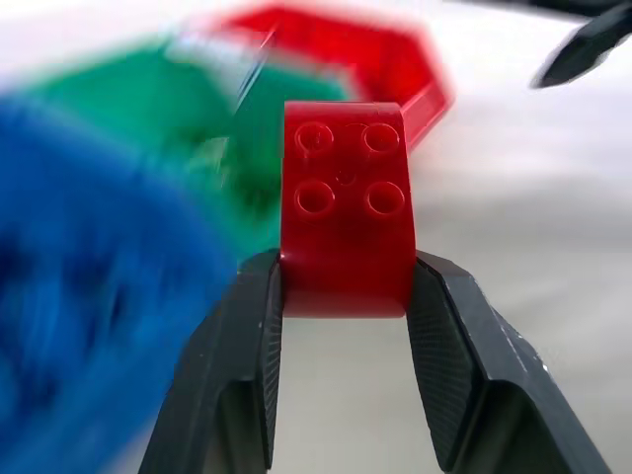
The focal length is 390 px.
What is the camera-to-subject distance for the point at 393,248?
91 mm

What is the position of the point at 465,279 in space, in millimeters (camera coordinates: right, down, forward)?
(29, 8, 76)

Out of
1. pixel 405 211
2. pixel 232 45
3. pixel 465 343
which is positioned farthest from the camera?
pixel 232 45

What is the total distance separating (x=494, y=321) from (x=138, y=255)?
0.17 meters

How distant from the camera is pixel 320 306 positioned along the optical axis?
0.314 feet

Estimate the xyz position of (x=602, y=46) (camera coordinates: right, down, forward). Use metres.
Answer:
(0.169, -0.113, 0.227)

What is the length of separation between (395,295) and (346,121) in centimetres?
4.7

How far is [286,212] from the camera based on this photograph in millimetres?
95

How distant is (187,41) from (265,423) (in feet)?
0.88

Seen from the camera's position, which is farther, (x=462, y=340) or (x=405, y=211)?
(x=405, y=211)

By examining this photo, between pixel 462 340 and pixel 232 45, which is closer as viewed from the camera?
pixel 462 340

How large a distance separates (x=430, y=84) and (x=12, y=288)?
0.993 feet

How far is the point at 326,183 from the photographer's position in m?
0.10

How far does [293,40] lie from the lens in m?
0.34

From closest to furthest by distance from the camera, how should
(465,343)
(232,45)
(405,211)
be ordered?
1. (465,343)
2. (405,211)
3. (232,45)

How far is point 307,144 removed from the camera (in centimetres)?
10.1

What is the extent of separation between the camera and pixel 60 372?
15.5 cm

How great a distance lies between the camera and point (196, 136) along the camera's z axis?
0.883ft

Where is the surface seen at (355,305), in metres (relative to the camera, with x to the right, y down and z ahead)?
(0.009, 0.016, 0.094)

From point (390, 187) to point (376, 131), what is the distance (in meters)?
0.02

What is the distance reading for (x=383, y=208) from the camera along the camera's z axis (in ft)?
0.31

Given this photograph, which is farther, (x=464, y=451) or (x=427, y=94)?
(x=427, y=94)
